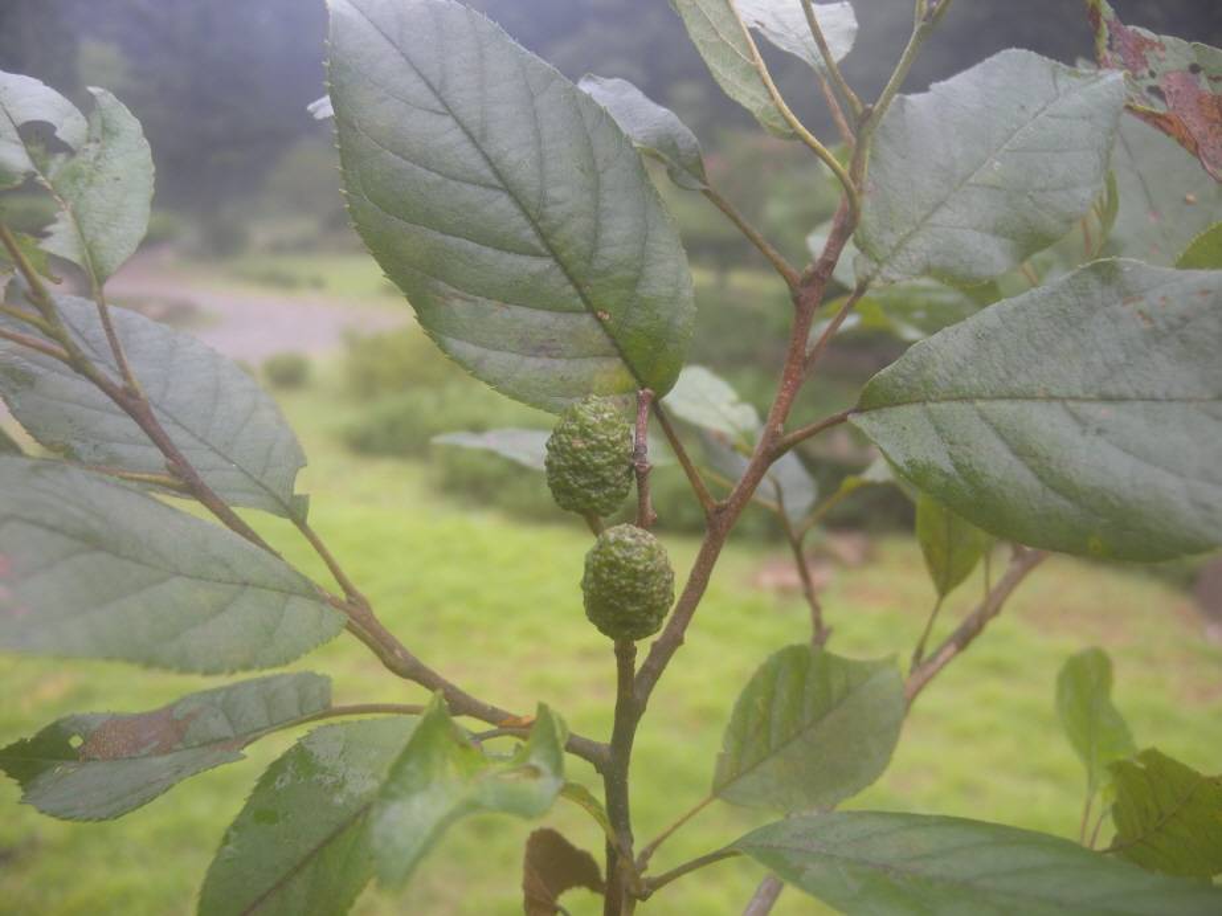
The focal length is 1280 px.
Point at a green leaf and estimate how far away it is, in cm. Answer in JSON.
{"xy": [987, 167], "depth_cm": 22.8}
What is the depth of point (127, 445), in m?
0.23
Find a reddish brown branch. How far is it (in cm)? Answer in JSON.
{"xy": [755, 462], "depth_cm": 22.0}
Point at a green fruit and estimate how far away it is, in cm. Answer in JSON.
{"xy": [591, 458], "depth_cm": 20.6}
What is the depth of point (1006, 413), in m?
0.20
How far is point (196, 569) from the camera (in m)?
0.18
